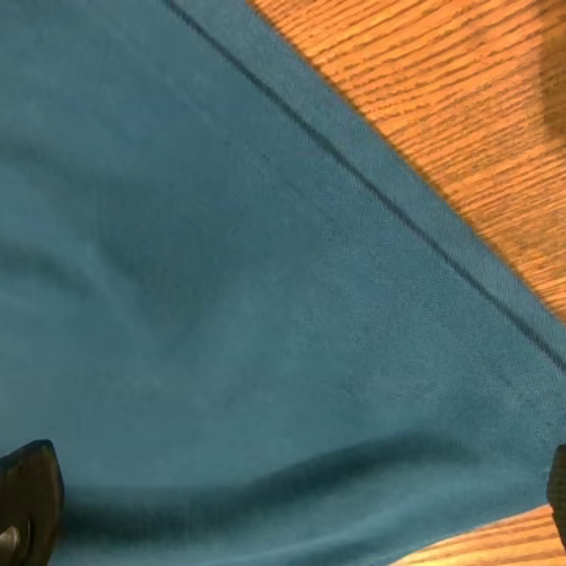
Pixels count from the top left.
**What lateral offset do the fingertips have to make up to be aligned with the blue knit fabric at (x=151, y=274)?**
68 millimeters left

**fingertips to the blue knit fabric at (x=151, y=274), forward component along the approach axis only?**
Approx. 119 millimeters

